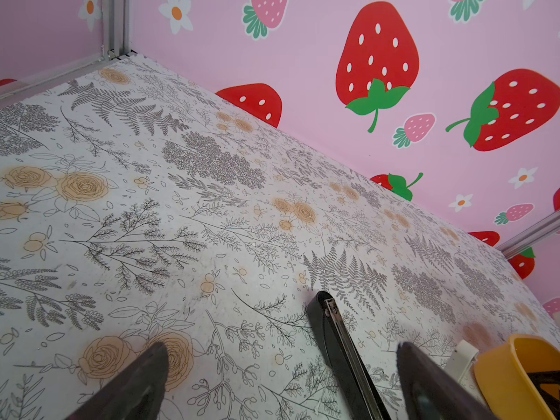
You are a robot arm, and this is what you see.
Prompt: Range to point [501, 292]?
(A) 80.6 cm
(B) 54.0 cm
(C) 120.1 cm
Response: B

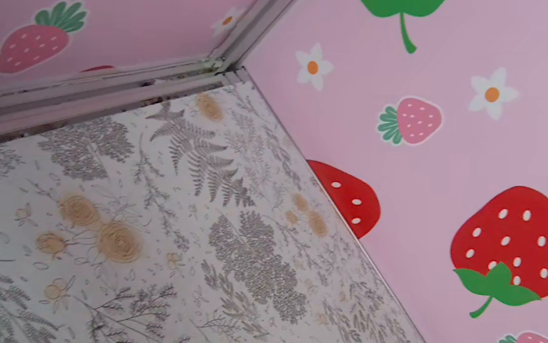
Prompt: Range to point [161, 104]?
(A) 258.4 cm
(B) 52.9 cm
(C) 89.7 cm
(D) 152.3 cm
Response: B

